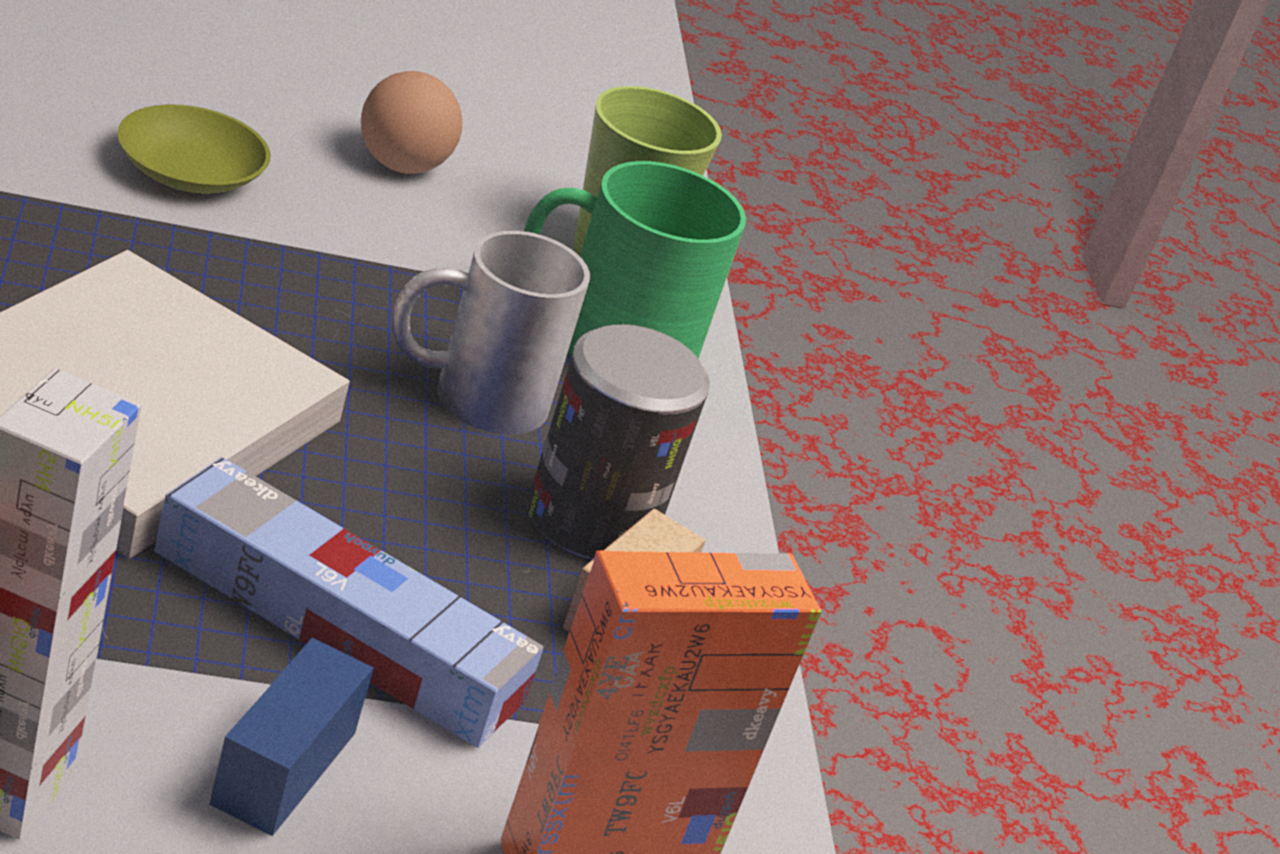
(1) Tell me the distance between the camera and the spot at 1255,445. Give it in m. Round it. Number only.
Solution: 3.1
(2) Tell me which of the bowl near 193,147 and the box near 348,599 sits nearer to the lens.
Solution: box
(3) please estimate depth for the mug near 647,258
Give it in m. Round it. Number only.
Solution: 1.3
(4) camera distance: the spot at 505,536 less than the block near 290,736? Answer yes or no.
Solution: No
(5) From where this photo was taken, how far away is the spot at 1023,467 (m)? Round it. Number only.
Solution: 2.9
